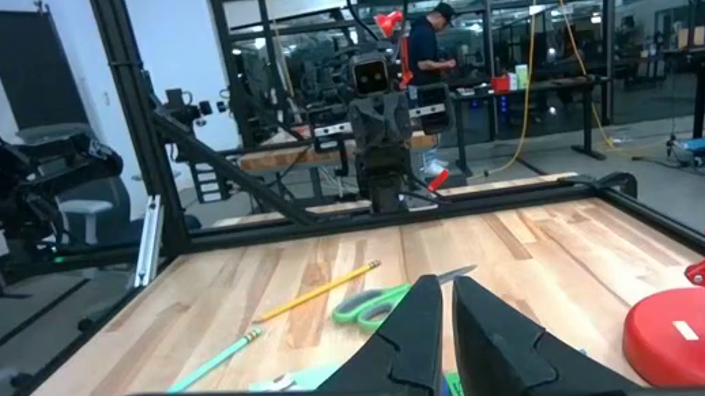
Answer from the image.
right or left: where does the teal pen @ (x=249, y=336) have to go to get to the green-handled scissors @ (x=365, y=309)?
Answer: Right.
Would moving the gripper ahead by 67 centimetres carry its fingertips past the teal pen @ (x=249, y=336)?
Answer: Yep.
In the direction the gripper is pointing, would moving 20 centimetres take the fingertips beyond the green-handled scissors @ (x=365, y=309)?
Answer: Nope.
